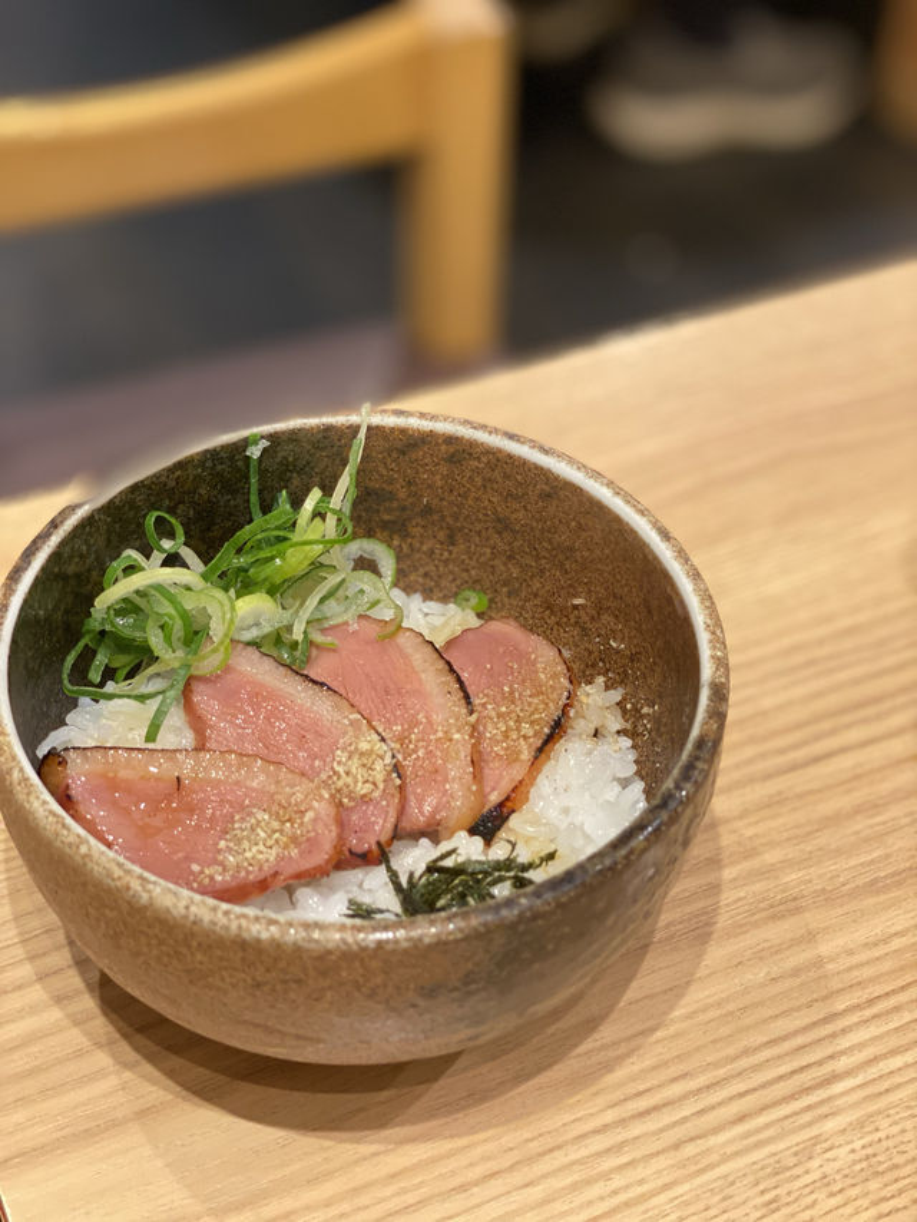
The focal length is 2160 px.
(1) Which object is longer along its longest side, the white rice at pixel column 542, row 827 or the shredded nori at pixel column 450, row 883?
Solution: The white rice
(2) Not the length, the width: how wide is the pink meat slice at pixel column 199, row 815? A rough figure will do.
Solution: Roughly 2 cm
(3) Whats the length of the sliced green onion at pixel column 232, row 592
A rough figure will do.
Solution: Roughly 6 cm
(4) Give the true size of the pink meat slice at pixel column 199, row 815 along its longest axis. A rough figure will do.
Solution: Roughly 5 cm
